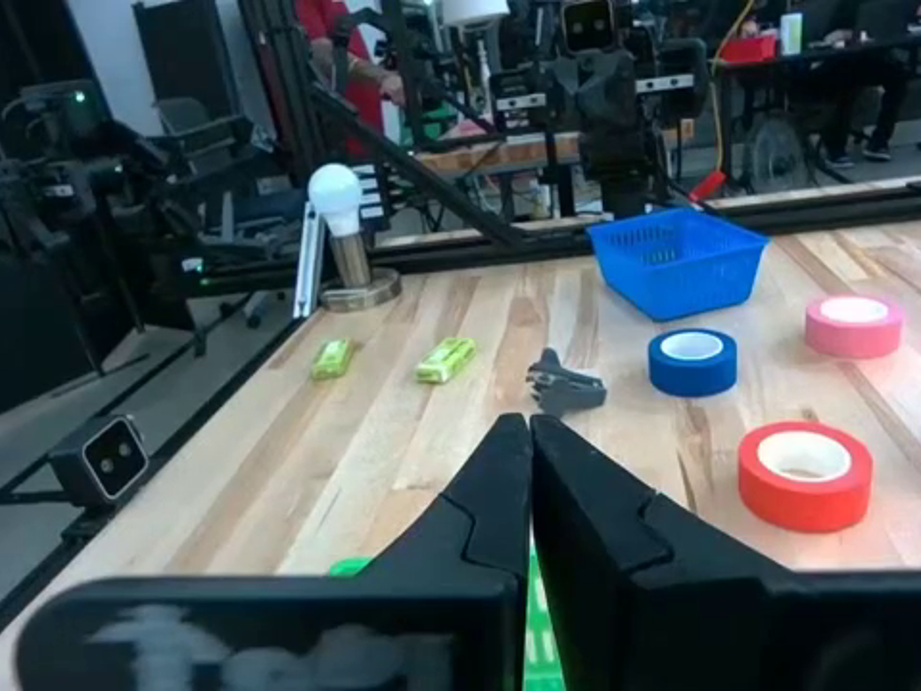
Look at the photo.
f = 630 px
- Is the gripper's horizontal pixel coordinate smaller or larger than the pink tape roll at (852, 319)'s, when x is measured from the right edge of the camera image?
- larger
- For someone standing across from the camera and looking straight back at it, is the blue tape roll at (695, 356) to the right or left of the pink tape roll at (852, 319)?
- right
- If pixels are streamed from the bottom row upward, does the pink tape roll at (852, 319) arrive before the red tape roll at (804, 463)?
- no
